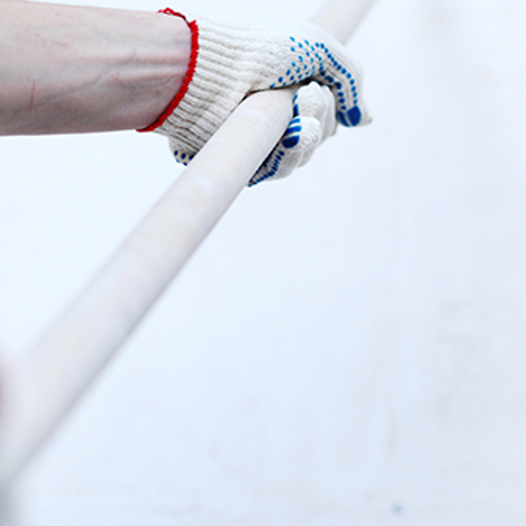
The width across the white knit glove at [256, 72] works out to 9.4 centimetres.
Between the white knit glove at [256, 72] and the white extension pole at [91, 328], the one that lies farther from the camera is the white knit glove.
